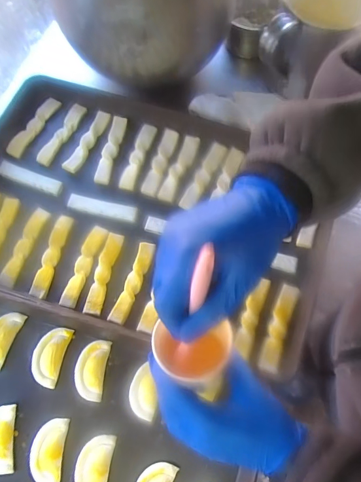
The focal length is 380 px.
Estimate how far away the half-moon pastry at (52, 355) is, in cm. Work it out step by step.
Edges: (62, 328), (42, 386)
Actual size ≈ 9.1 cm
Size in pixels = √((62 − 42)² + (386 − 328)²) = 61 px
Distance = focal length × actual size / size in pixels = 380 × 9.1 / 61 = 56.7 cm
